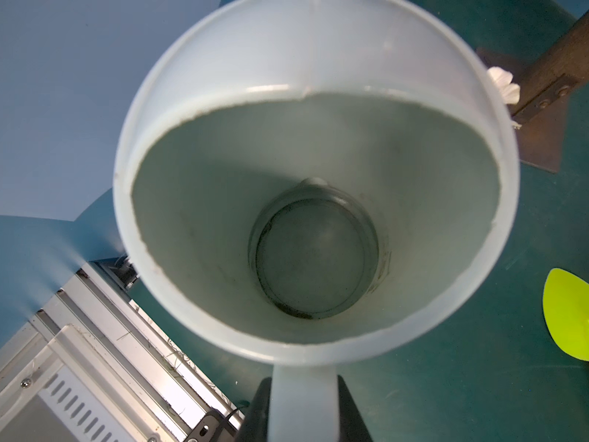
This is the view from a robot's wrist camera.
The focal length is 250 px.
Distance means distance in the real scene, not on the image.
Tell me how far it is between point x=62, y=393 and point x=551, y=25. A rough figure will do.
It's about 0.78m.

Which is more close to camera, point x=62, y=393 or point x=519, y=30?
Point x=62, y=393 is closer.

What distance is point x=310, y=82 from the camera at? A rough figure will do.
It's 0.05m away.

